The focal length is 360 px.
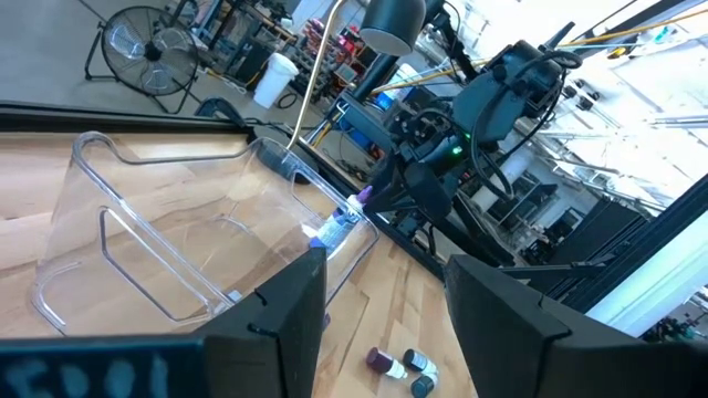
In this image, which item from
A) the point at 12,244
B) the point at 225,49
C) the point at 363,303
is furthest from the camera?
the point at 225,49

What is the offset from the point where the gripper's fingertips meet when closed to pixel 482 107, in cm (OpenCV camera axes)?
(11.6, -11.4, 24.8)

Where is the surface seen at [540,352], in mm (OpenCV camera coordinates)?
(32, 26, 62)

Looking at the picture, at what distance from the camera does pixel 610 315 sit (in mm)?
696

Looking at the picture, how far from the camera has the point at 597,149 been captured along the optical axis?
397.8 cm

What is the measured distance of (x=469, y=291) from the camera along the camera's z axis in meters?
0.089

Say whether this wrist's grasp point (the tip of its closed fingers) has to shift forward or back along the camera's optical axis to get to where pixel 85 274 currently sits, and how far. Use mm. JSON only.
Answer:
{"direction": "forward", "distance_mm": 153}

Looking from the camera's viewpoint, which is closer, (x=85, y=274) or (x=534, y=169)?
(x=85, y=274)

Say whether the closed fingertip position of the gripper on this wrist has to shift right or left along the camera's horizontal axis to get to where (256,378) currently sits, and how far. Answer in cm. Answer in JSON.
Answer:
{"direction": "left", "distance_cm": 2.4}

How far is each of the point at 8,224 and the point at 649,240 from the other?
0.921 m

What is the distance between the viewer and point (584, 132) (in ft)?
13.151

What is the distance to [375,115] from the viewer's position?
118.0 cm

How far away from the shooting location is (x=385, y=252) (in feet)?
2.273

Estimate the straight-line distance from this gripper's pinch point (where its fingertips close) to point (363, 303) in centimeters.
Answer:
39.1

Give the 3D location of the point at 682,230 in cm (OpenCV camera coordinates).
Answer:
(60.6, 5.2, 66.0)

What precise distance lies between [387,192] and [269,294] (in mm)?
377

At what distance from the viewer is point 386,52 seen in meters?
0.632

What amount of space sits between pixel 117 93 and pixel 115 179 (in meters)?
2.385

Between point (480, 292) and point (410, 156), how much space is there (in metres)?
0.357

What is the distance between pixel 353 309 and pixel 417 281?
0.249 metres

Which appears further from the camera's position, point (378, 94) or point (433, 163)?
point (378, 94)

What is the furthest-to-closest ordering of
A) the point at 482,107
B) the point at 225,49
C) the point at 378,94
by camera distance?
the point at 225,49, the point at 378,94, the point at 482,107

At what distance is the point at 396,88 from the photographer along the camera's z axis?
4.506ft

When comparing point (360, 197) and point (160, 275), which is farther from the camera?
point (360, 197)

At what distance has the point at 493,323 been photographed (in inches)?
3.04

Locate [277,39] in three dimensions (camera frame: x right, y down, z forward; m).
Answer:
(-0.819, -1.675, 3.655)

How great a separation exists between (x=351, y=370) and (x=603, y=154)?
15.040 feet
